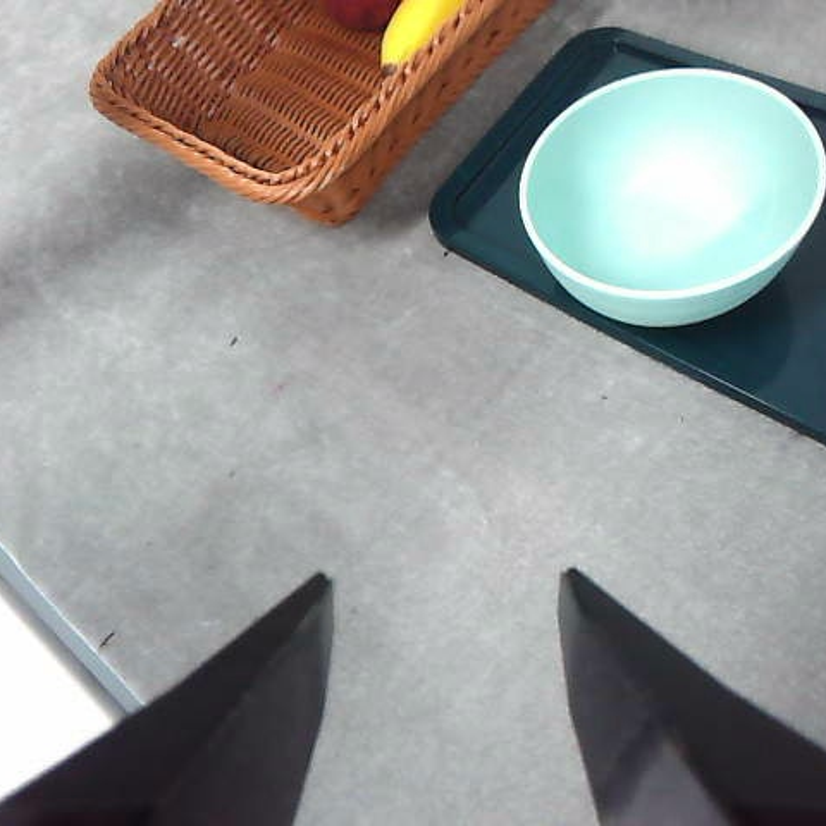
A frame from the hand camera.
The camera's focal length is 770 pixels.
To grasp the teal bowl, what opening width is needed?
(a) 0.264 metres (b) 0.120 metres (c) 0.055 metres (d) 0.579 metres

(b)

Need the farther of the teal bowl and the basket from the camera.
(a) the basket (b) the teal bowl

(a)

